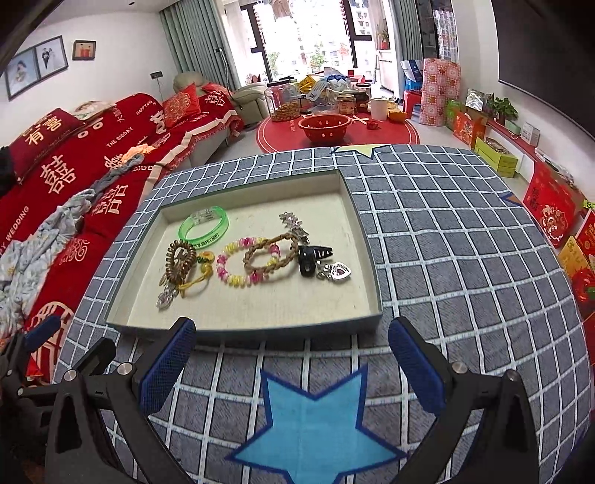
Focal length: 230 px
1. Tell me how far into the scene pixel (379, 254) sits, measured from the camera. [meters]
About 0.229 m.
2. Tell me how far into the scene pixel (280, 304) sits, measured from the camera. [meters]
About 0.210 m.
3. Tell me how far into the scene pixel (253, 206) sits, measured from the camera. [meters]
About 0.320 m.
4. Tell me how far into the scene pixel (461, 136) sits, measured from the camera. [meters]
About 1.496 m.
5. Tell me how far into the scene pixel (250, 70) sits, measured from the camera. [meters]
About 3.193 m.
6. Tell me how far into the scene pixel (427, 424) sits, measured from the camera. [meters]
About 0.113 m.
